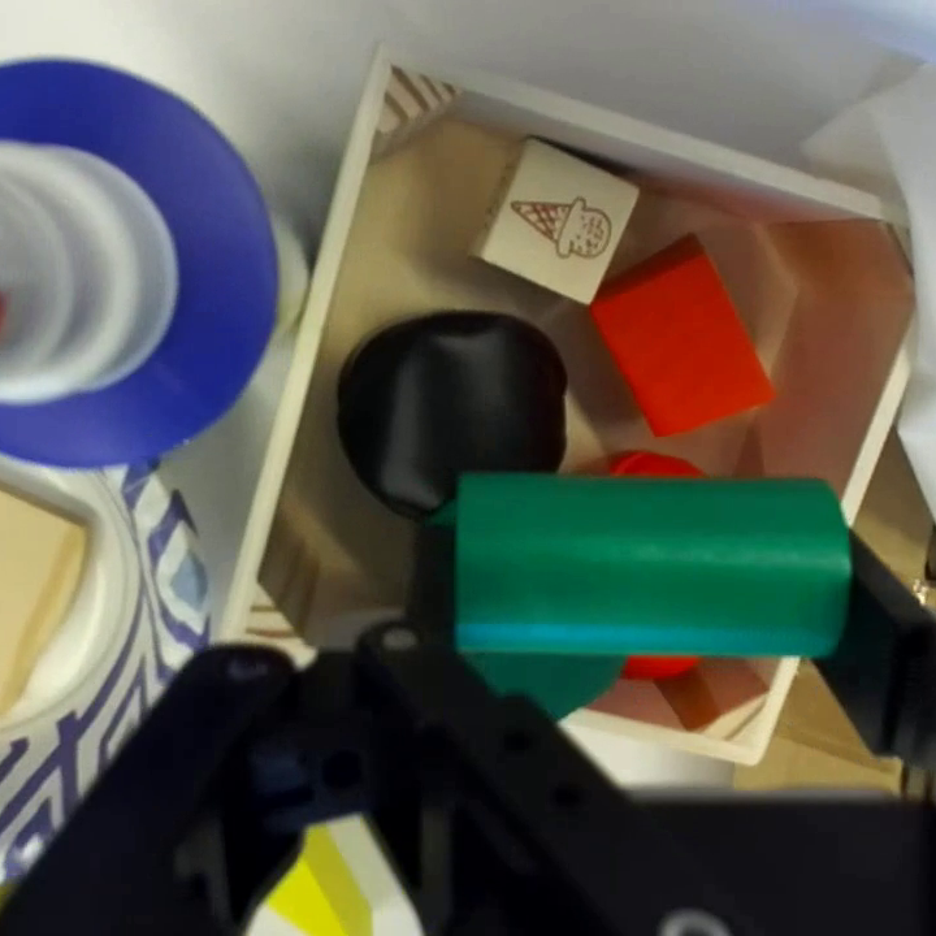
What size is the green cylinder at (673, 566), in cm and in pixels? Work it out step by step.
Physical size: about 6.0 cm
Opposite edges: (457, 563), (850, 569)
Size in the image = sqrt((850 - 457)^2 + (569 - 563)^2) = 393 px
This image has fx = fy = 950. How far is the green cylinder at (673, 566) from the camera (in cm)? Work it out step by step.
Depth = focal length * physical size / size in the image = 950 * 6.0 / 393 = 14.5 cm
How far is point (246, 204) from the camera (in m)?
0.121
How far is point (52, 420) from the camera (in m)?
0.122
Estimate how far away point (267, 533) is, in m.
0.212
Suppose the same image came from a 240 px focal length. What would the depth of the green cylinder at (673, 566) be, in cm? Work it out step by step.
Depth = focal length * physical size / size in the image = 240 * 6.0 / 393 = 3.7 cm
